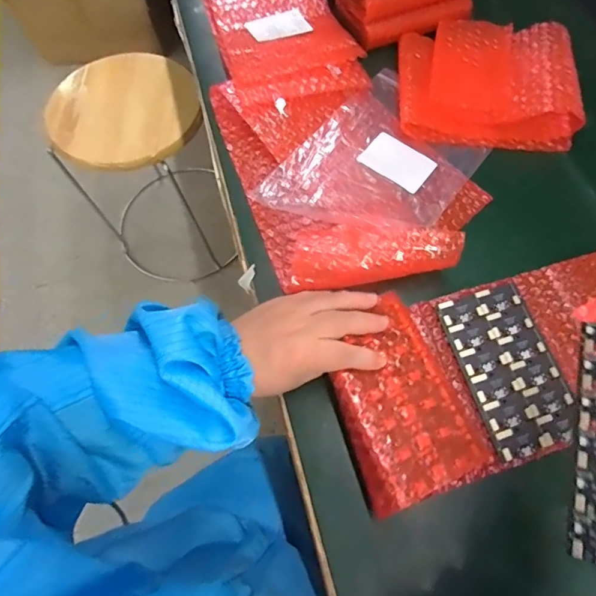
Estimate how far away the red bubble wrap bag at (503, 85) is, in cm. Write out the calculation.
Opposite edges: (399, 85), (579, 85)
Actual size ~ 20.1 cm
Size in pixels = 579 - 399 = 180 px
Focal length ~ 440 px
Depth = focal length * actual size / size in pixels = 440 * 20.1 / 180 = 49.1 cm
